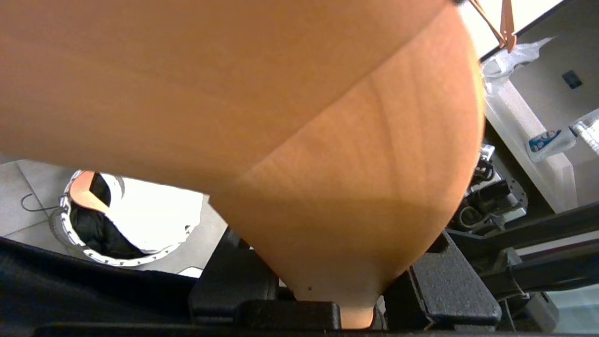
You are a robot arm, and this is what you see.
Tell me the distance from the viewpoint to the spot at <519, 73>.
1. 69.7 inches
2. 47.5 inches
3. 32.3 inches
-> 1.
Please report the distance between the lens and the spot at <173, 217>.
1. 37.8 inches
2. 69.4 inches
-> 1.
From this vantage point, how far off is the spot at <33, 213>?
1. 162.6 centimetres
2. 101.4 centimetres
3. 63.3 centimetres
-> 2.
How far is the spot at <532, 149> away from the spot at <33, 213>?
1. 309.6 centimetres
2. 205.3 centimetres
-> 2.
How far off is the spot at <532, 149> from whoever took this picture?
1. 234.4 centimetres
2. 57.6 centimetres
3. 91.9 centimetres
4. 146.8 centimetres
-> 4.
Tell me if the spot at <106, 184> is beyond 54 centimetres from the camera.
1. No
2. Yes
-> 2.
